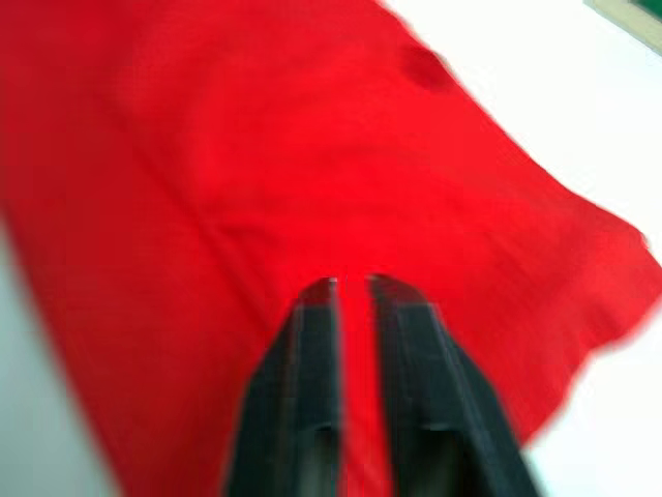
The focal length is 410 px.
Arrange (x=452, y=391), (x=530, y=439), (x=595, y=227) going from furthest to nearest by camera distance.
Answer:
(x=595, y=227) → (x=530, y=439) → (x=452, y=391)

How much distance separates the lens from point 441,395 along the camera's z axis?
2.40 inches

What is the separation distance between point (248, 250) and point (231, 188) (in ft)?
0.105

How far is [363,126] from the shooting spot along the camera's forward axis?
223 millimetres

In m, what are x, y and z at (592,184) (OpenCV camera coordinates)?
(0.171, -0.039, 0.260)

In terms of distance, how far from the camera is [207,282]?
0.488 ft

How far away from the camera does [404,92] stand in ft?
0.826

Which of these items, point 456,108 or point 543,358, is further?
point 456,108

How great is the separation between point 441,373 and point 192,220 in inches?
5.00

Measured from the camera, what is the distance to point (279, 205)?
0.178 metres

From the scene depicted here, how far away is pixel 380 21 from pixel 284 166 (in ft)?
0.527

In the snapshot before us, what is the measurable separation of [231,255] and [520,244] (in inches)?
6.05

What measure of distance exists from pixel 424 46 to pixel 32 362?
0.952 feet

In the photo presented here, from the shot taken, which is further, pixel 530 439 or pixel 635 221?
pixel 635 221

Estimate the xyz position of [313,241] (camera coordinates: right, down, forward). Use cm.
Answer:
(-0.7, -0.1, 17.3)

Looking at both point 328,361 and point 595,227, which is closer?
point 328,361

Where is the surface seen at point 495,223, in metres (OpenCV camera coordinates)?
(0.091, -0.012, 0.220)

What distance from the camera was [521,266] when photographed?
208mm

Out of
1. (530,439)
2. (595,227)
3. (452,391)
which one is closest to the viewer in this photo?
(452,391)

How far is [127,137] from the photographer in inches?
6.89

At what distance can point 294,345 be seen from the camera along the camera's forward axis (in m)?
0.068

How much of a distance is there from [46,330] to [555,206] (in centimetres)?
25.3

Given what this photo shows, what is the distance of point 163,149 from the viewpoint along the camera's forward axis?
177 millimetres
